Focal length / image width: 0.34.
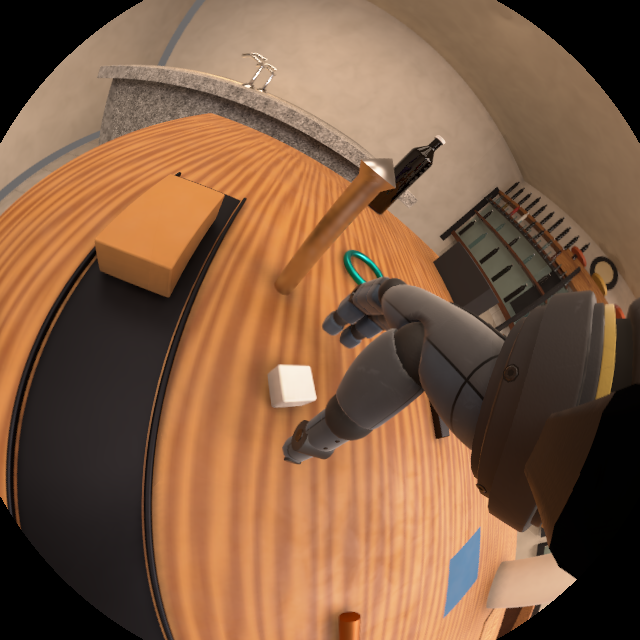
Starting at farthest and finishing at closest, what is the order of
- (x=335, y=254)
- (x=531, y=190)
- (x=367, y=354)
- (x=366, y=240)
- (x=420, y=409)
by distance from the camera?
(x=531, y=190) → (x=366, y=240) → (x=335, y=254) → (x=420, y=409) → (x=367, y=354)

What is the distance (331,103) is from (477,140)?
2594 millimetres

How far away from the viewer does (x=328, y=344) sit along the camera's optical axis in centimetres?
21.5

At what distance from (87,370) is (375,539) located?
0.846 feet

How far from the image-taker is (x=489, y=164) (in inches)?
99.16

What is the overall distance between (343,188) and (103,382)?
2.283ft

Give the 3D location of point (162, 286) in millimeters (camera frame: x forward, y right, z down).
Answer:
(127, -112, -24)

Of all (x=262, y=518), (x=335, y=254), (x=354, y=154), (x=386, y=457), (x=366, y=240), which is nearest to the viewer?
(x=262, y=518)

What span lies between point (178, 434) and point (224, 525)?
65mm

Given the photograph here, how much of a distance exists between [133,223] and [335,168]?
122.2 cm

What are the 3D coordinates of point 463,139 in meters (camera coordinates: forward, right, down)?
(2.278, 2.456, -3.089)

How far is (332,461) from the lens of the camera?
0.150m

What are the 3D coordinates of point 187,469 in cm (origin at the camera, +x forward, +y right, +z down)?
(9.3, -7.9, 8.9)

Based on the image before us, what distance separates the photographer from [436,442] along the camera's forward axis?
23.5 cm

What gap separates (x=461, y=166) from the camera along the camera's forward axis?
8.894 feet

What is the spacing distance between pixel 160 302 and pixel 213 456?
0.377 feet

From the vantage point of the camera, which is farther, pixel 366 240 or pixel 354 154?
pixel 354 154

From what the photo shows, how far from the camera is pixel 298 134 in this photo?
0.857 metres

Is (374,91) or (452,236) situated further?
(452,236)

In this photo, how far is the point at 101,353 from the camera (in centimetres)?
9.1

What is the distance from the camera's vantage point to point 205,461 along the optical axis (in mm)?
102

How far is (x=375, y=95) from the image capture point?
6.373 ft

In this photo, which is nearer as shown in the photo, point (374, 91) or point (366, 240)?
point (366, 240)
